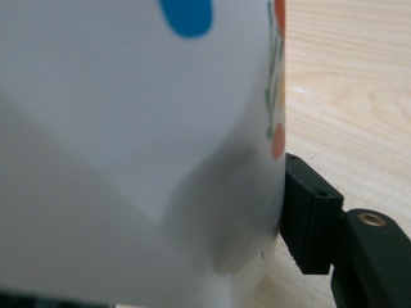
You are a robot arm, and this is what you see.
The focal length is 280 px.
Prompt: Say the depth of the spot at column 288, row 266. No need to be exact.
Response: Around 12 cm.

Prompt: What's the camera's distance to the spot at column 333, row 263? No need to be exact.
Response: Around 8 cm.

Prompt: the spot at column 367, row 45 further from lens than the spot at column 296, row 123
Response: Yes.

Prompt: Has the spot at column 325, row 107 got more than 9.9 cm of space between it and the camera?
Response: Yes.

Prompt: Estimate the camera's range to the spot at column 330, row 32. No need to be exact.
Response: Around 21 cm.

